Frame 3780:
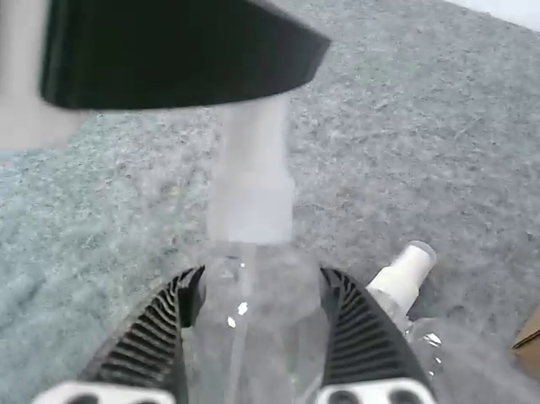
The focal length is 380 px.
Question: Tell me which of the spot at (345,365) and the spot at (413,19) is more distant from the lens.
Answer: the spot at (413,19)

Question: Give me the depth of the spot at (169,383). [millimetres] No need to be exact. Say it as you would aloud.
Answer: eighty millimetres

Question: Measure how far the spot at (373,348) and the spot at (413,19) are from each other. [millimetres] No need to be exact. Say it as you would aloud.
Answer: three hundred eighty-eight millimetres

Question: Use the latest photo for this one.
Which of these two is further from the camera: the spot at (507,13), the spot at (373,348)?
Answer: the spot at (507,13)

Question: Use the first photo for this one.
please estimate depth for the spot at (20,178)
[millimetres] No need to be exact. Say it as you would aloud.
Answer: two hundred seventy-five millimetres

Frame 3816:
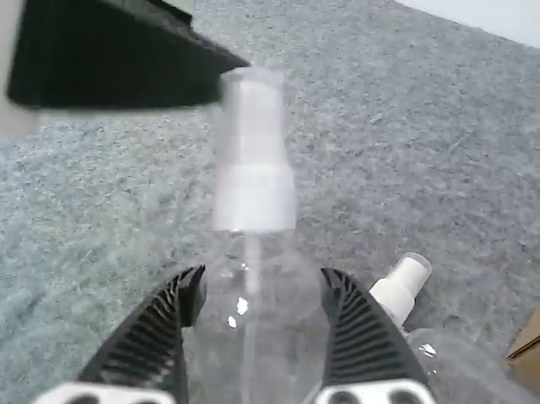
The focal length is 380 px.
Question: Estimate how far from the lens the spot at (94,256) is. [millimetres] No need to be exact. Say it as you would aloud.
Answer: two hundred forty millimetres

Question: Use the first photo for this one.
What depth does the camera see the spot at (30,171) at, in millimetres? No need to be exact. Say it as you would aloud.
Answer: two hundred seventy-nine millimetres

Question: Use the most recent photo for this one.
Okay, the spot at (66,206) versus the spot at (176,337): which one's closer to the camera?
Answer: the spot at (176,337)

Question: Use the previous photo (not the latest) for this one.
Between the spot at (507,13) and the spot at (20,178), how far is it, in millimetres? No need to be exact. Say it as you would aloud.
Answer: four hundred seventy-eight millimetres

